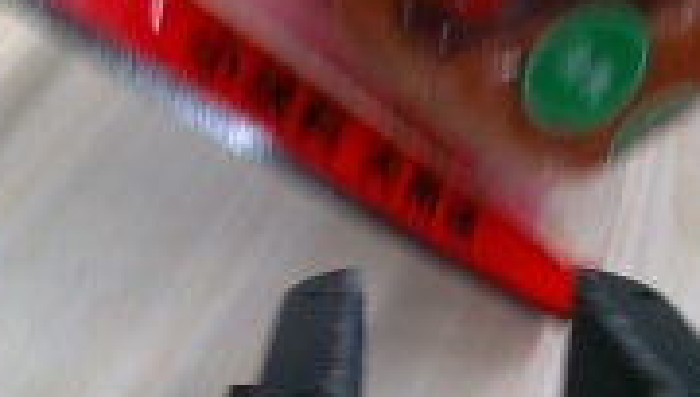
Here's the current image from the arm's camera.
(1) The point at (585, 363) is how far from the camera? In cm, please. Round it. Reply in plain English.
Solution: Estimated at 10 centimeters.
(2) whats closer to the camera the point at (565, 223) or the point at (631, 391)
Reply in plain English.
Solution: the point at (631, 391)
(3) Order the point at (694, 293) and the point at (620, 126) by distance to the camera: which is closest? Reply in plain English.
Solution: The point at (620, 126) is closer.
